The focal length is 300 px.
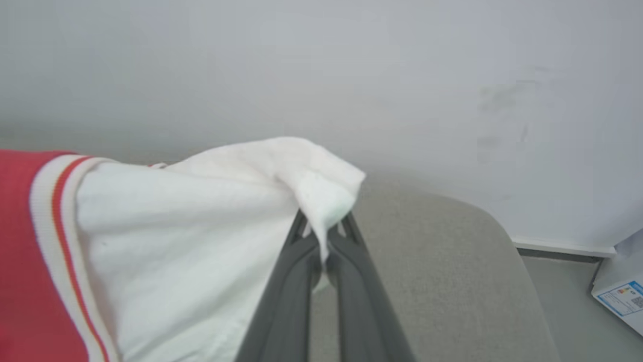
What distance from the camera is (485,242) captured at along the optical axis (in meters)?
0.420

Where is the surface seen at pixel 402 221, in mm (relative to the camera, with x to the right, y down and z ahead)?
(116, 57, 419)

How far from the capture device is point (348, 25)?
1.312ft

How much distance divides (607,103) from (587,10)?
17.7cm

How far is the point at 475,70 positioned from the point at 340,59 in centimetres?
20.3

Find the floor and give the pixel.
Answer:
(576, 354)

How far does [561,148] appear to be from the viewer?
527 millimetres

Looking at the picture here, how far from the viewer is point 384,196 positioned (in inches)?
17.72

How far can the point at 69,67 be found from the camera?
0.459 metres

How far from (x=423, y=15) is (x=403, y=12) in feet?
0.091

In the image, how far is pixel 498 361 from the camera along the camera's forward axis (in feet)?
1.001

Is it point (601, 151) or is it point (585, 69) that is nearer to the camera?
point (585, 69)

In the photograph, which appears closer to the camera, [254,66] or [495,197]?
[254,66]

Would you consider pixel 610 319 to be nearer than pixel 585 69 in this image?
No

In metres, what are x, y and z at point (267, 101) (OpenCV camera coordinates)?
(-0.091, -0.134, 0.490)

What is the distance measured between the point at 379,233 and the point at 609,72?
0.429 meters

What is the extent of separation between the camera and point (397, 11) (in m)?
0.385

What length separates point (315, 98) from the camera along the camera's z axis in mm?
483
